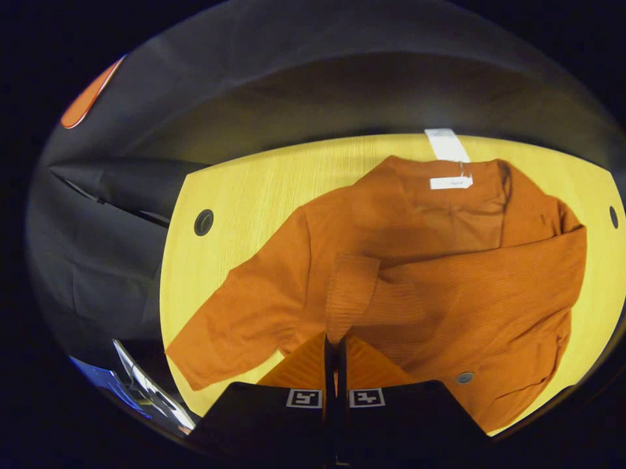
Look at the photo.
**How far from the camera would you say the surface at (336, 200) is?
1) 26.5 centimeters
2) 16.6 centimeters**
1

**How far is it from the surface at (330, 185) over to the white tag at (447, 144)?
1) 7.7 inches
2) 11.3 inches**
1

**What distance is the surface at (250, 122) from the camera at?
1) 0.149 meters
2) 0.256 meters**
2

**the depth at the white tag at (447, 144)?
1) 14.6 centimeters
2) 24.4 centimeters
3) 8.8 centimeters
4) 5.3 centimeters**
2

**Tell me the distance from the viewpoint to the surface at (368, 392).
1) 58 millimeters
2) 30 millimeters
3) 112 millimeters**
1

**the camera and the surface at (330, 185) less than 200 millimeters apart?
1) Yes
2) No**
2

